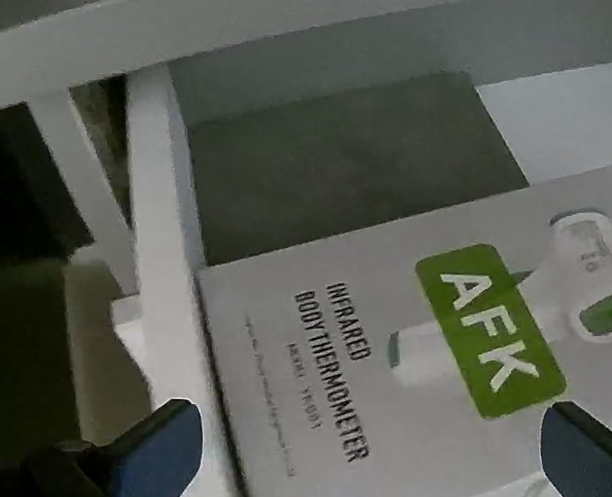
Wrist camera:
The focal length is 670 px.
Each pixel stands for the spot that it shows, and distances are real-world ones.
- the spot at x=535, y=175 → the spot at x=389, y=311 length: 14.4 centimeters
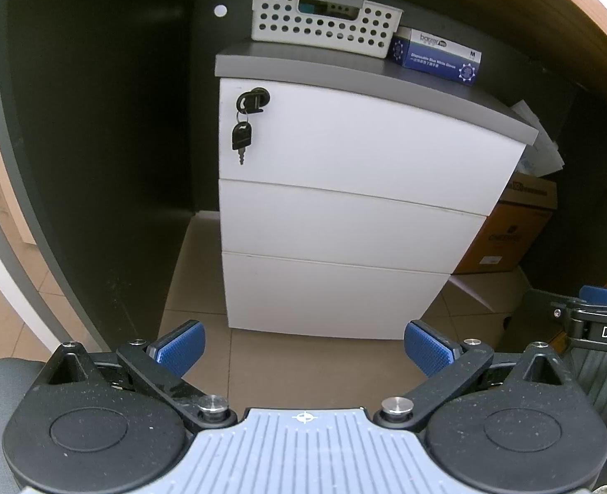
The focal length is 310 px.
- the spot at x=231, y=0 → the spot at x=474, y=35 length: 61.8 centimeters
